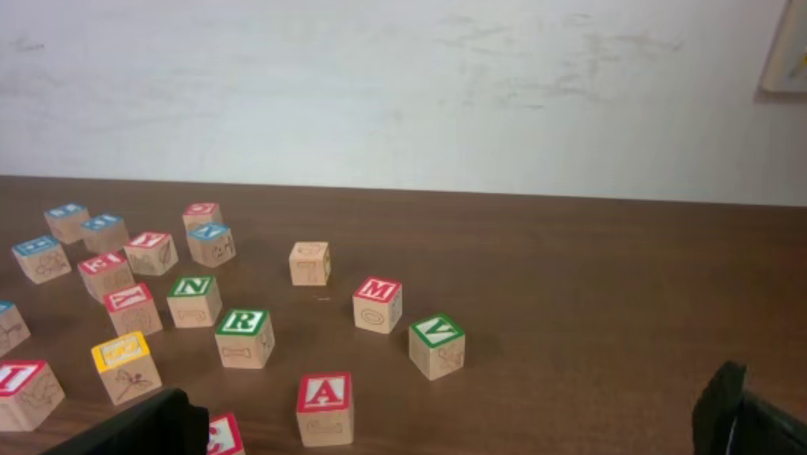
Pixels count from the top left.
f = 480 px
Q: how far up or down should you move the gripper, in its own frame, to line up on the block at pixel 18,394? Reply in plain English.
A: The TCP, moving up or down in the gripper's own frame to center on the block at pixel 18,394, needs to go 0.127 m down.
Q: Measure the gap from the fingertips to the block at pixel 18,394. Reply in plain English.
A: The fingertips are 0.312 m from the block at pixel 18,394.
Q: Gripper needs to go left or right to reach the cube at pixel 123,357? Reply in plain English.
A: Left, judging by the image.
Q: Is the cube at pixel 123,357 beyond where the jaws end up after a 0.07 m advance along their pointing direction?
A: yes
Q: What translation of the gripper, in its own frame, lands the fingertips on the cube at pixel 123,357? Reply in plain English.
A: Using the gripper's own axes, the move from the fingertips to the cube at pixel 123,357 is 0.199 m left, 0.124 m down and 0.176 m forward.
